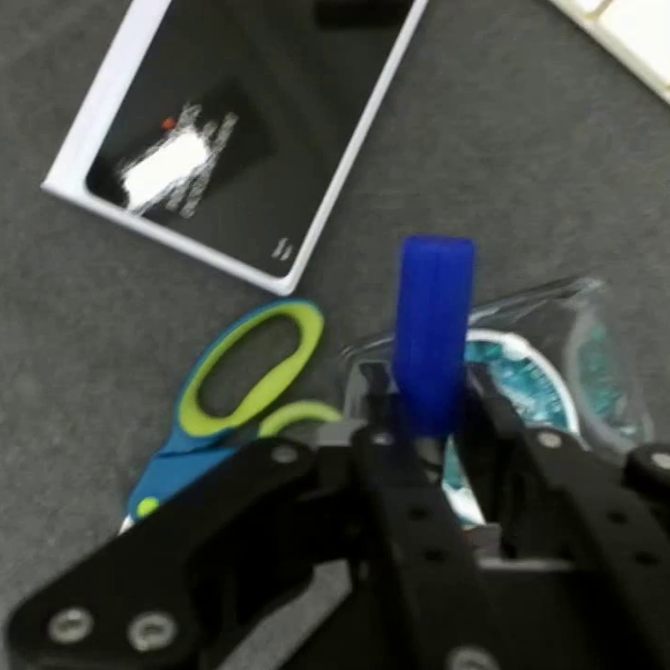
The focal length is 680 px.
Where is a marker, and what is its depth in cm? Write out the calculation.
Location: (435, 316)
Opposite edges: (422, 436), (440, 236)
Apparent size = √((440 − 422)² + (436 − 236)²) = 201 px
Actual size ≈ 4.7 cm
Distance from the camera = focal length × actual size ÷ apparent size = 680 × 4.7 ÷ 201 = 15.9 cm
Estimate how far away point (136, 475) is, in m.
0.307
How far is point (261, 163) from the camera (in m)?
0.307
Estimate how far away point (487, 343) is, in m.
0.274
